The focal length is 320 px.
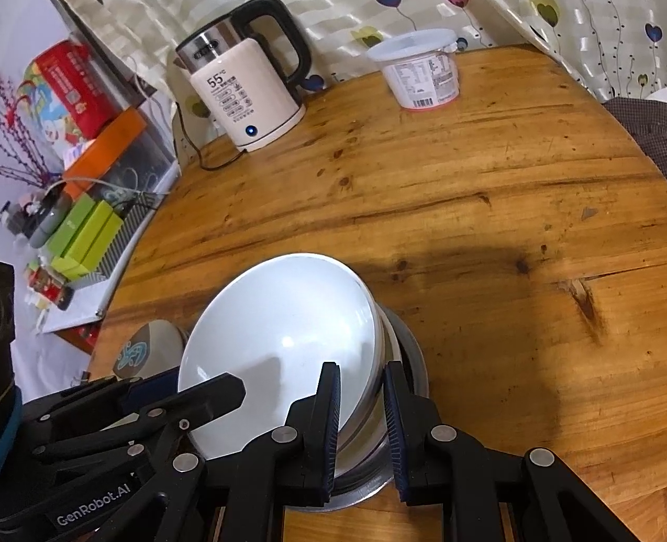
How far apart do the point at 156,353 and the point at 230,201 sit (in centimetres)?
24.3

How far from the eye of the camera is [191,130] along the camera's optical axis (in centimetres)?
67.4

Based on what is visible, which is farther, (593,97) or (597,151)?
(593,97)

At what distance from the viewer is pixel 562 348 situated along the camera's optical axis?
15.2 cm

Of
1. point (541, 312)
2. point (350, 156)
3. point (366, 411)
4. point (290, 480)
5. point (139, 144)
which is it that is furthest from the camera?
point (139, 144)

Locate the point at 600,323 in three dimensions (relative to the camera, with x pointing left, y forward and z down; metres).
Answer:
(-0.163, 0.146, 0.030)

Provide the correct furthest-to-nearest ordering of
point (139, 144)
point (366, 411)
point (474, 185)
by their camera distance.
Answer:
point (139, 144) → point (474, 185) → point (366, 411)

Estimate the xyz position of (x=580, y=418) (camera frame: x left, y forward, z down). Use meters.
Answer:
(-0.135, 0.124, 0.080)

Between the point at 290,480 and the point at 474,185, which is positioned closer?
the point at 290,480

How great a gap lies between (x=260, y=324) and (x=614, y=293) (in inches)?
8.93

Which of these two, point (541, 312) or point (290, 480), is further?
point (541, 312)

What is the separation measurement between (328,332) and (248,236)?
227 millimetres

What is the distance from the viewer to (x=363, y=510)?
0.15 metres

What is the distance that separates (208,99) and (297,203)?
0.943ft

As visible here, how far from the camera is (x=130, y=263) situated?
0.52m

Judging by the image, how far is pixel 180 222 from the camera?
494mm

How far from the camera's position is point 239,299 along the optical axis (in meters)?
0.18

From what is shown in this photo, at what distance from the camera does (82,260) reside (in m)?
0.53

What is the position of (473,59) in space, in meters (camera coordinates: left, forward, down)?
(-0.228, 0.424, -0.364)

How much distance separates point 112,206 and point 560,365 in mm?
843

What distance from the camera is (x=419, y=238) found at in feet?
0.82

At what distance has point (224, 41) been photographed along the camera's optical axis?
15.46 inches

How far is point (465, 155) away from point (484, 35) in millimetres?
409
